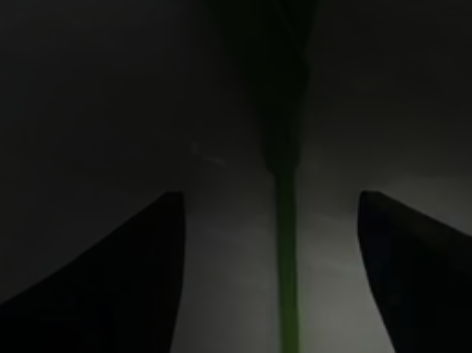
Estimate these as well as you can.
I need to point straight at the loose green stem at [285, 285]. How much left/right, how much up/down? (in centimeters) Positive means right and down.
[0.5, 2.7]
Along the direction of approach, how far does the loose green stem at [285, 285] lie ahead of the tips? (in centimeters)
0.7
